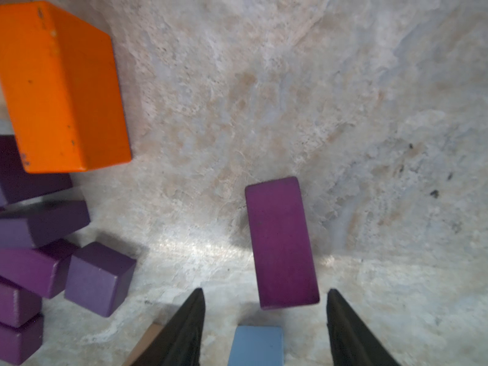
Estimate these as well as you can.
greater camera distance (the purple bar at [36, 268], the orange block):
The purple bar.
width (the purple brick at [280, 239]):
2.7 centimetres.
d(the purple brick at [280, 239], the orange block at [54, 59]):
11.3 centimetres.
